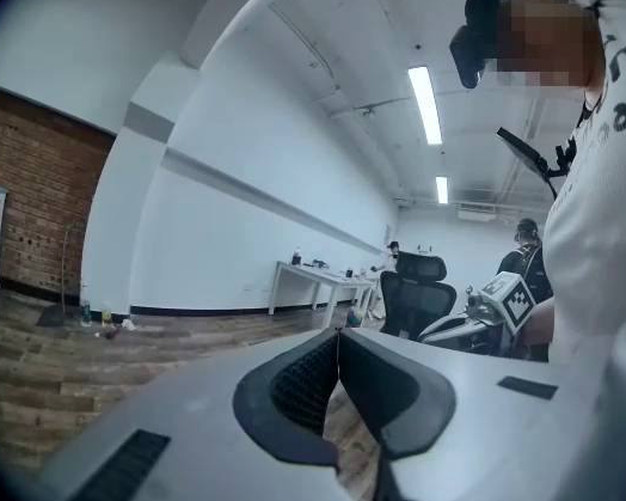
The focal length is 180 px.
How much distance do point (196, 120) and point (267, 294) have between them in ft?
6.895

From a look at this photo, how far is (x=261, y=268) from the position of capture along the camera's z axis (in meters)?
2.262

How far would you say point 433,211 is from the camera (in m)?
4.554

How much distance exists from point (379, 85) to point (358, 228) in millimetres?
2524

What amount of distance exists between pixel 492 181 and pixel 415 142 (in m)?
2.087

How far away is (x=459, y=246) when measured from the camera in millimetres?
3945

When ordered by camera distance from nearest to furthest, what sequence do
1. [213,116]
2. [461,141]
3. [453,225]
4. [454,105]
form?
[213,116] → [454,105] → [461,141] → [453,225]

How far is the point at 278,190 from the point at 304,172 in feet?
1.581

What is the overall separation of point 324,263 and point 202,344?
80.82 inches

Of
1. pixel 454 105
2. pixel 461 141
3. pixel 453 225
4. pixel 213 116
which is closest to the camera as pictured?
pixel 213 116

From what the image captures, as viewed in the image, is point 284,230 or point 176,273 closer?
point 176,273

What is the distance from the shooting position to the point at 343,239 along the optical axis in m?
3.458

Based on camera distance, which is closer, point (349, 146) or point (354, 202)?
point (349, 146)

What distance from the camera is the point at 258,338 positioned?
171.2 cm

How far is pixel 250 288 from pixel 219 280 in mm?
417

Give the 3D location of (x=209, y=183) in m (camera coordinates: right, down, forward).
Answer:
(-1.037, -0.647, 1.627)

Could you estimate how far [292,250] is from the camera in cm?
258.2

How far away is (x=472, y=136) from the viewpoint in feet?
6.330

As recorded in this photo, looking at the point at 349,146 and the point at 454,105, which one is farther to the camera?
the point at 349,146

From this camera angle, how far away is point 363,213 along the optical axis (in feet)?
11.866

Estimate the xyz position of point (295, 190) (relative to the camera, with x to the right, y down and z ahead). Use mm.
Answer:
(-231, -765, 2252)

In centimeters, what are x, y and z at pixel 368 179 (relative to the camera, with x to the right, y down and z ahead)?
(115.7, -149.7, 352.5)

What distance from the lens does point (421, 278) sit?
957mm
